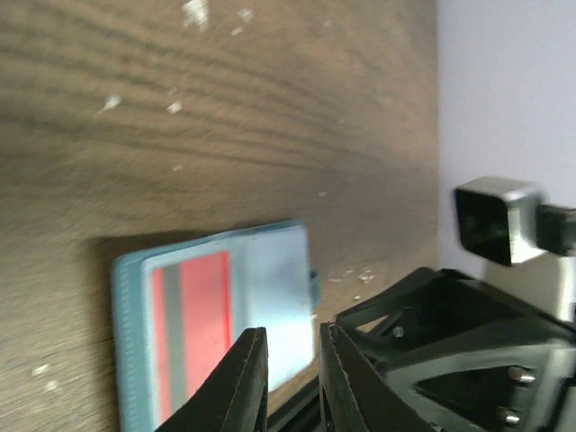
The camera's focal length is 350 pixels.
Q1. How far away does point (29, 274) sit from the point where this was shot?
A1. Around 5.0 in

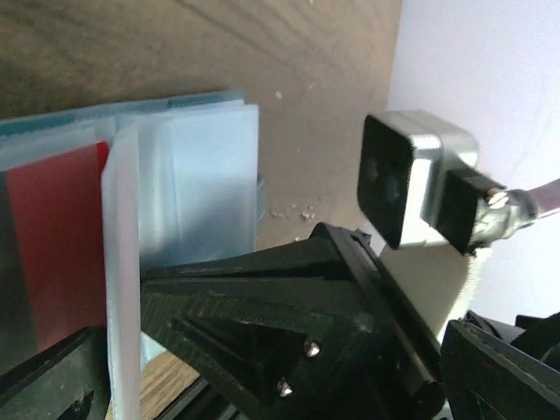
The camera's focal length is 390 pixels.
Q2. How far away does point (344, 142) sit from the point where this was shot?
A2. Around 16.9 in

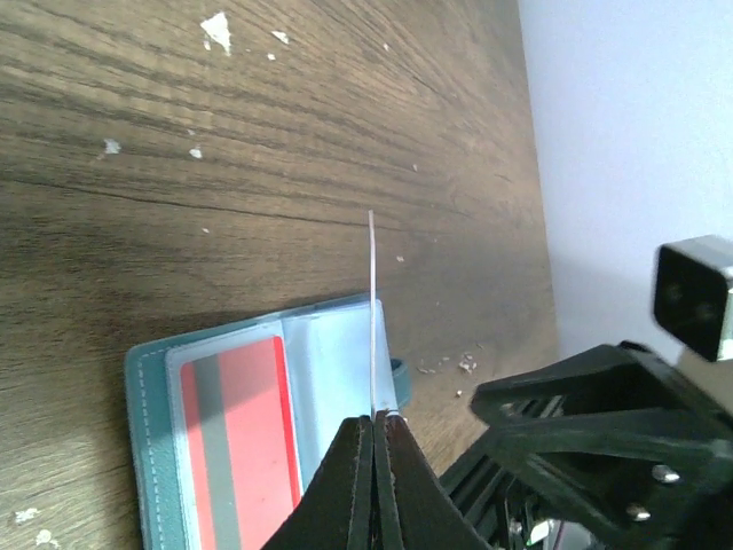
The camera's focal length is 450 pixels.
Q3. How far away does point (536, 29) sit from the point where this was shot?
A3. Around 29.2 in

